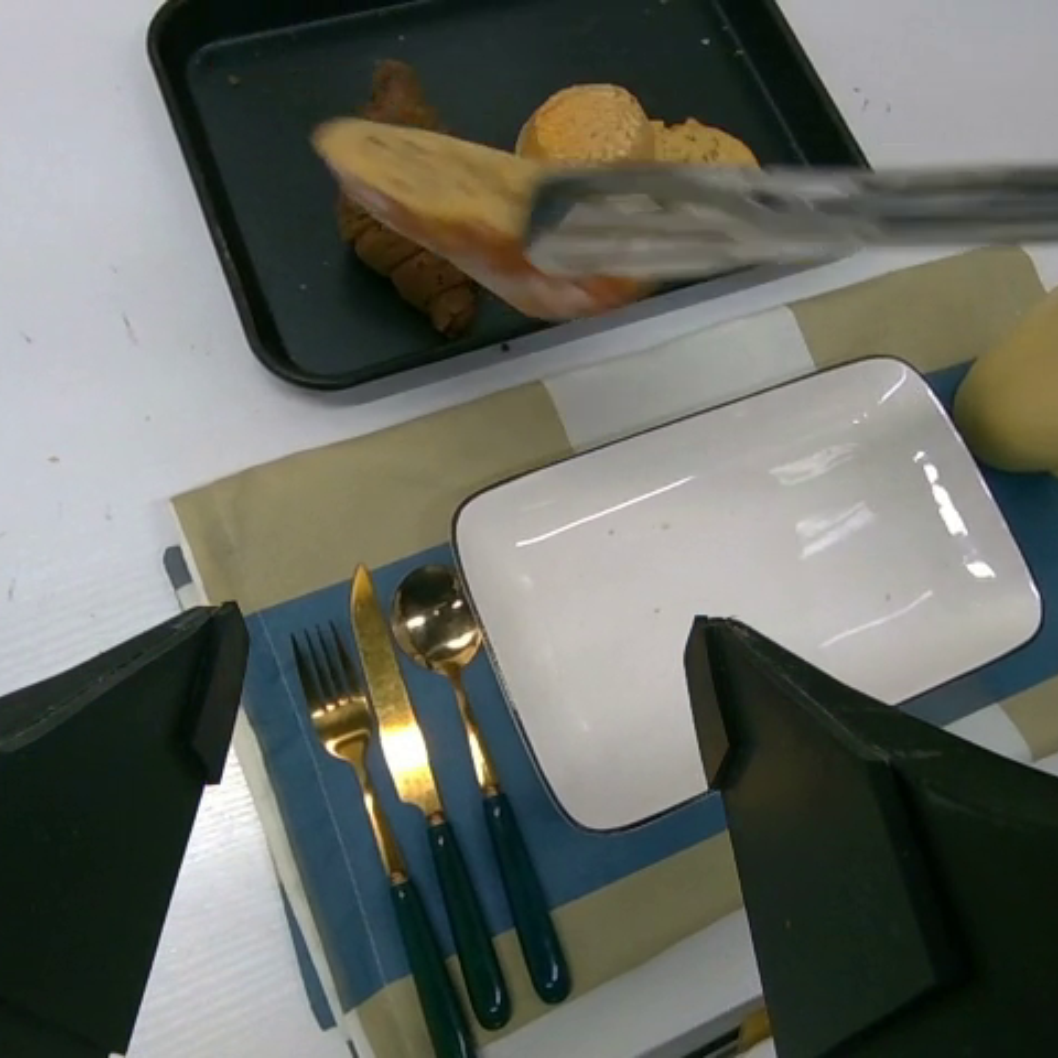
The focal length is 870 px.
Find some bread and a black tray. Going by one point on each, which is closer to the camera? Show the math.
Bread: at (587, 122), depth ≈ 40.3 cm
Black tray: at (254, 71), depth ≈ 45.9 cm
Comparison: 40.3 < 45.9
Answer: bread
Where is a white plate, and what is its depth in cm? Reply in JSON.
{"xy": [821, 512], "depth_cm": 41.1}
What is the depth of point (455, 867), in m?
0.35
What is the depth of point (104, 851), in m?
0.10
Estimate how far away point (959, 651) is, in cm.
39.1
